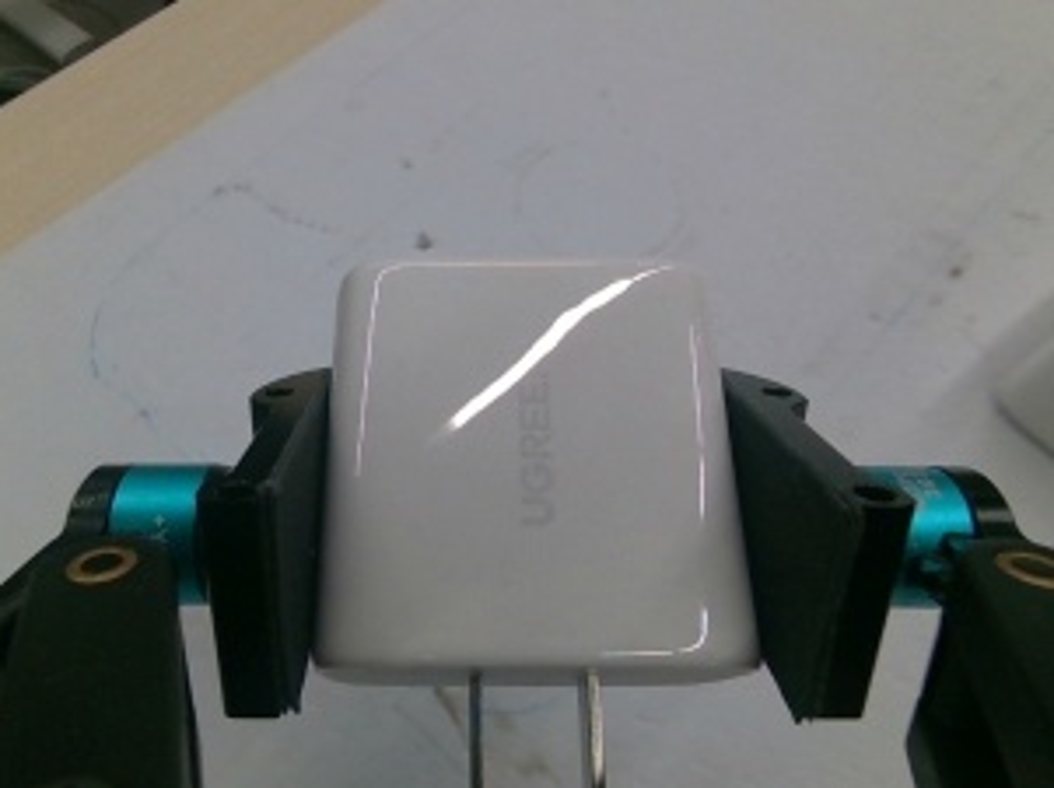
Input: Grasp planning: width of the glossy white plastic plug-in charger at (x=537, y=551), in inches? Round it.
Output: 2 inches wide.
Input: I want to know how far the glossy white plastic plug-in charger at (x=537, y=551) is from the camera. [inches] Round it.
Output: It's roughly 3 inches from the lens.
